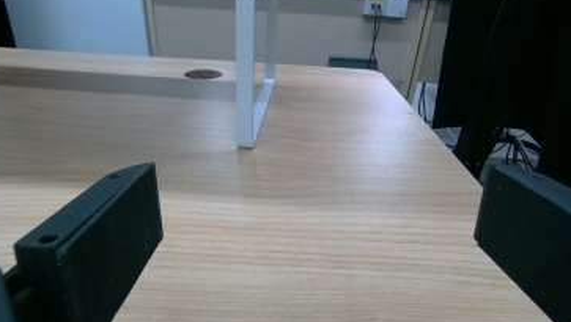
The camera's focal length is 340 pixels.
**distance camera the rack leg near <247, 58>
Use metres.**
About 0.274 metres.

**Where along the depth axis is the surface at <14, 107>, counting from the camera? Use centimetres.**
Maybe 38.6 centimetres.

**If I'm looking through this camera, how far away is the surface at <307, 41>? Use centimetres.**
Depth: 150.4 centimetres.

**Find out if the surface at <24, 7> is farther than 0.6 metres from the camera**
Yes

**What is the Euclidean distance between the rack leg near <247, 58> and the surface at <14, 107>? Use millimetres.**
Roughly 300 millimetres in a straight line.

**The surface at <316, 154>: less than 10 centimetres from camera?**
No

